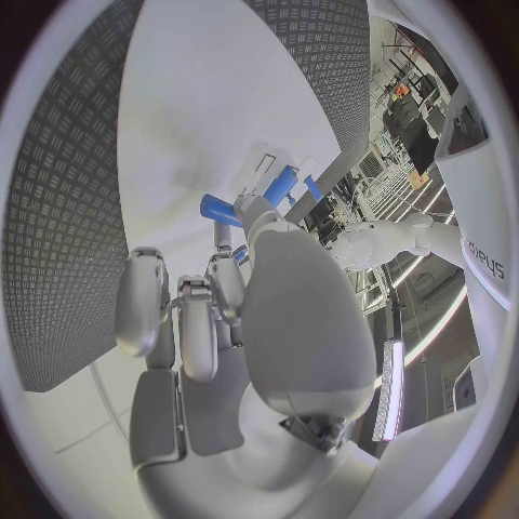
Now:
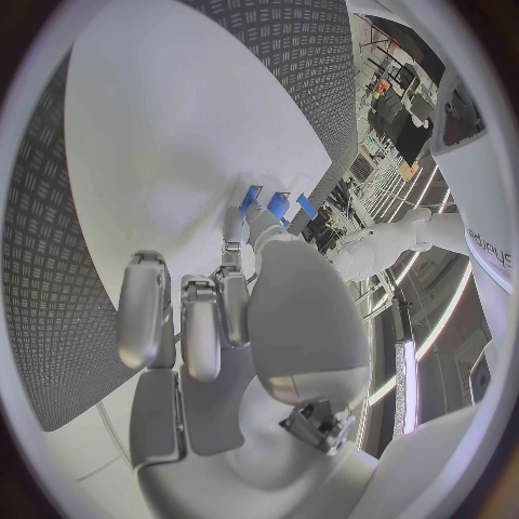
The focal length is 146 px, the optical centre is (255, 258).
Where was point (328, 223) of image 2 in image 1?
[331, 214]
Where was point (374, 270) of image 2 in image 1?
[371, 263]
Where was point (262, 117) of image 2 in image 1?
[282, 96]
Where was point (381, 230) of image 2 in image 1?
[381, 226]
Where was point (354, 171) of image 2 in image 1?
[363, 168]
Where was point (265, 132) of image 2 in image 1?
[283, 110]
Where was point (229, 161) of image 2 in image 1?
[250, 129]
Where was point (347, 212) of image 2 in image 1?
[351, 205]
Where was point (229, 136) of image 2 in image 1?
[253, 107]
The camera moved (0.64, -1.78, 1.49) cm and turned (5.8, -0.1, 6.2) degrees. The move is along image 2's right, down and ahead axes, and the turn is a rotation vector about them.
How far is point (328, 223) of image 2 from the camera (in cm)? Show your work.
Same point in image 1: (331, 214)
Lens distortion: too large to triangulate
Depth ≈ 166.8 cm
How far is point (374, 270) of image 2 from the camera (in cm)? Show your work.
Same point in image 1: (371, 263)
Lens distortion: too large to triangulate
Depth ≈ 31.4 cm
